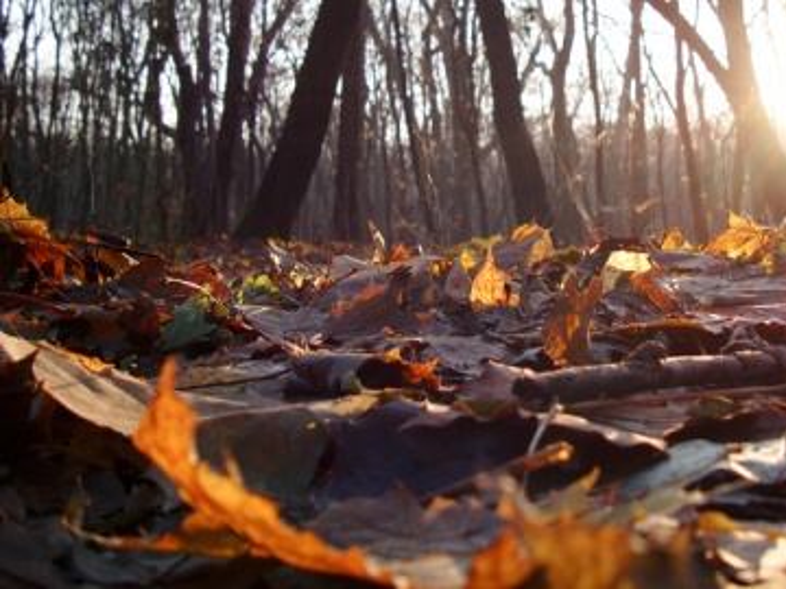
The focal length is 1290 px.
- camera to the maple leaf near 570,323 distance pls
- 33.0 inches
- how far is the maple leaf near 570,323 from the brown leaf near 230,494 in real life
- 14.4 inches
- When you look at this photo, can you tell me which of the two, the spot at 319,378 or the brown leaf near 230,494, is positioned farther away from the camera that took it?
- The spot at 319,378
